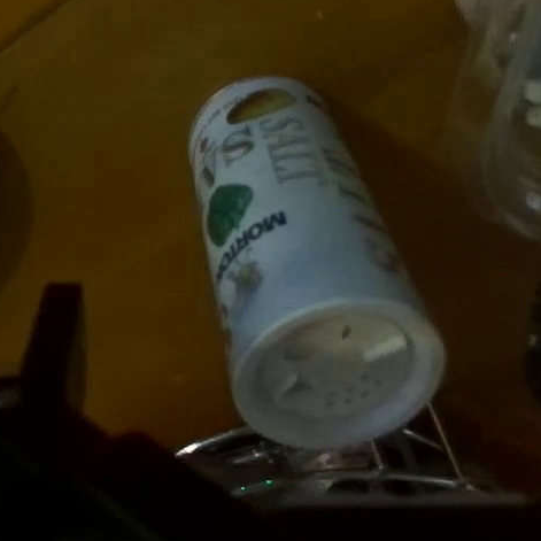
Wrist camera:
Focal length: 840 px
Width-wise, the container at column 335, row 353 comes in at thirty-nine millimetres.
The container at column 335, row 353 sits one hundred sixty-two millimetres from the camera.
